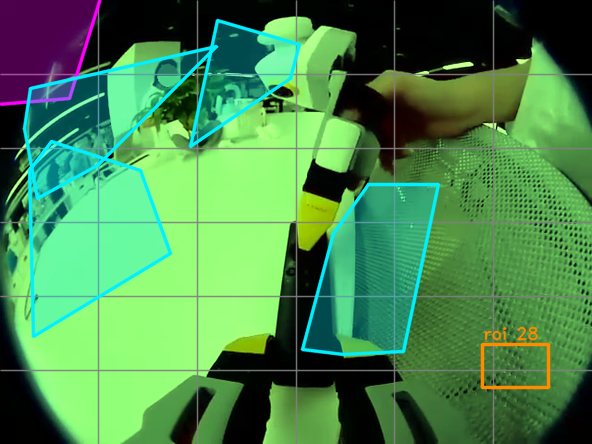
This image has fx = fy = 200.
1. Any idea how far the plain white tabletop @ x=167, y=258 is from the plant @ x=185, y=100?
Roughly 0.548 m.
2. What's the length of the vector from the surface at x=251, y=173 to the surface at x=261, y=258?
Roughly 0.215 m.
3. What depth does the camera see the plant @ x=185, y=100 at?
Roughly 0.402 m.
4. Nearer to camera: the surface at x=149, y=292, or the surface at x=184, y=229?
The surface at x=149, y=292.
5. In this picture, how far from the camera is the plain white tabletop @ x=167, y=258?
Roughly 0.178 m.
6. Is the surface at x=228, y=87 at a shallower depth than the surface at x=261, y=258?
No.
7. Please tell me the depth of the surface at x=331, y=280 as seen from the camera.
Roughly 0.162 m.
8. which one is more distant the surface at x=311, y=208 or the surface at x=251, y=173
The surface at x=251, y=173.
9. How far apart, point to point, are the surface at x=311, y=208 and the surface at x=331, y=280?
Roughly 0.067 m.
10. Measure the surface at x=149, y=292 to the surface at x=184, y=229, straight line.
Roughly 0.097 m.
